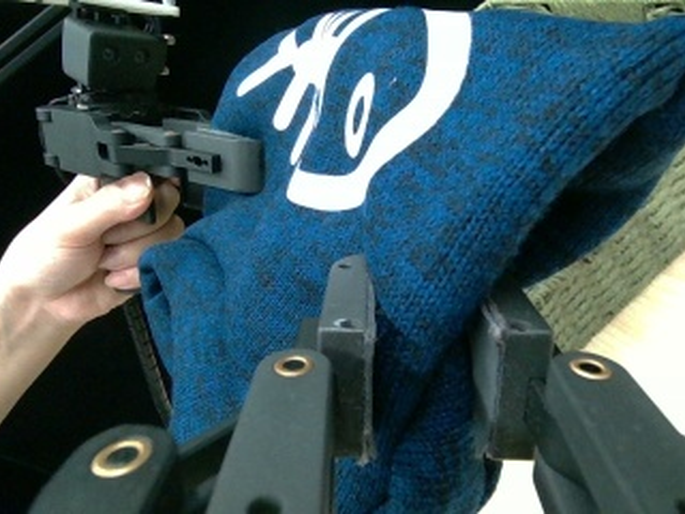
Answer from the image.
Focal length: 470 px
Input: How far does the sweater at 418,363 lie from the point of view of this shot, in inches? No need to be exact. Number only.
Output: 3
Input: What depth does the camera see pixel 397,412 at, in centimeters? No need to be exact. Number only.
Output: 8
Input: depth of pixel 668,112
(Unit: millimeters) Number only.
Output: 76
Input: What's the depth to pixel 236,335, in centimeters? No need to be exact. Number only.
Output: 14
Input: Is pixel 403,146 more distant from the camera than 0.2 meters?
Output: no
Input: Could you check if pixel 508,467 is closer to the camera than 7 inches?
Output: no
